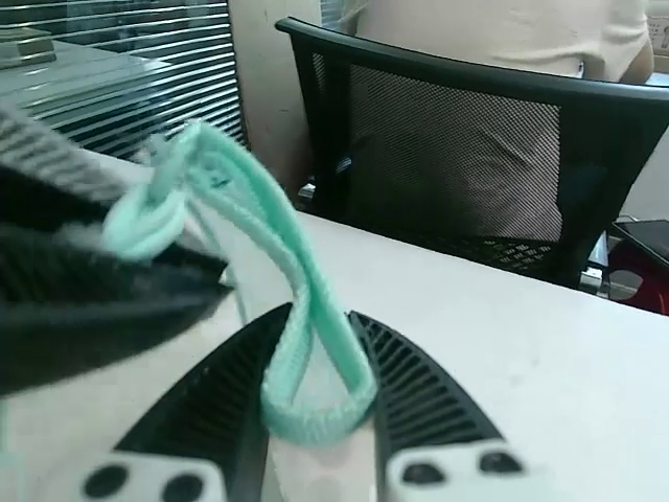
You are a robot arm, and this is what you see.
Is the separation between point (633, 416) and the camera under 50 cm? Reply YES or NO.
YES

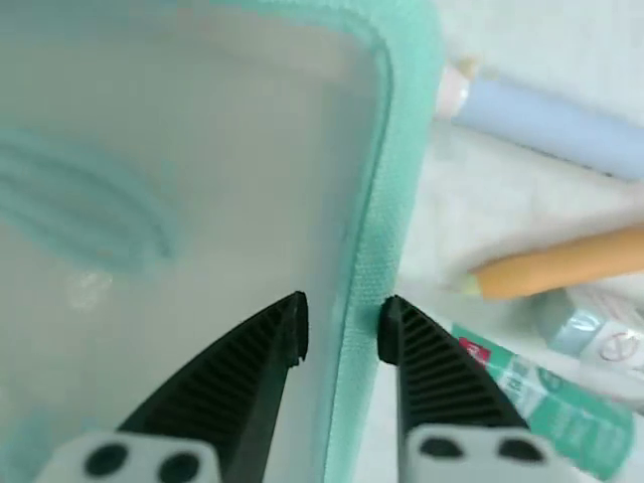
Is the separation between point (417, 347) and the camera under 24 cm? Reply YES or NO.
YES

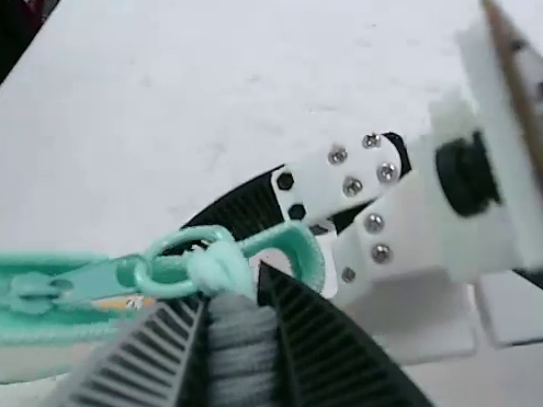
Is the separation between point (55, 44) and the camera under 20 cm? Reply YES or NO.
NO

